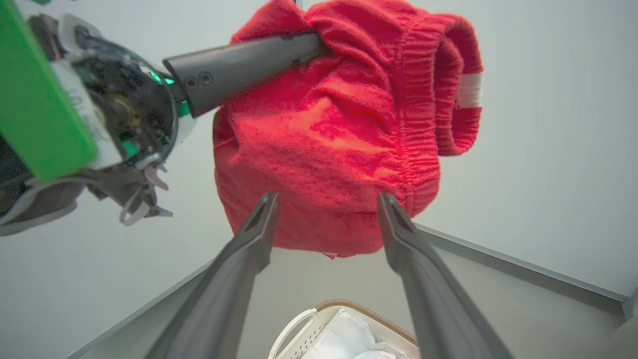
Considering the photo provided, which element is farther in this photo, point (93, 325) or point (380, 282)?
point (380, 282)

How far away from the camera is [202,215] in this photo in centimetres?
64.6

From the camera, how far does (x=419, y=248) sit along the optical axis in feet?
0.256

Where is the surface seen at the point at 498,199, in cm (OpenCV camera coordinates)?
(47.7, 0.7, 64.7)

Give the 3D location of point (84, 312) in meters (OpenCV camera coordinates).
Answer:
(-0.473, 0.234, 0.469)

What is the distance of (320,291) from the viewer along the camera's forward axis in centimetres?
77.2

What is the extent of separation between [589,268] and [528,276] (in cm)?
14.0

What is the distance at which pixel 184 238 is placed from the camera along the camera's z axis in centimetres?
61.9

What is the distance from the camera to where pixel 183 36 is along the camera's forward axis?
0.500 m

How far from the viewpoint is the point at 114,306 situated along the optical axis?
0.528 m

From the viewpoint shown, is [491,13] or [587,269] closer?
[491,13]

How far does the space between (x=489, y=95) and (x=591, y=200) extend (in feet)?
1.084

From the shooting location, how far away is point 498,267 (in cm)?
72.5

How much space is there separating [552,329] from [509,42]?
0.686 meters

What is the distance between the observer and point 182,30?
0.495 meters

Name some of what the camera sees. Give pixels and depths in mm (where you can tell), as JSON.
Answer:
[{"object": "basket", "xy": [299, 329]}, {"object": "white liner", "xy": [344, 333], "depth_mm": 436}, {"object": "red garment", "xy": [339, 124]}]

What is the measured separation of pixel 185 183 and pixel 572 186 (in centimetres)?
90.5

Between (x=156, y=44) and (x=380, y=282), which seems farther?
(x=380, y=282)
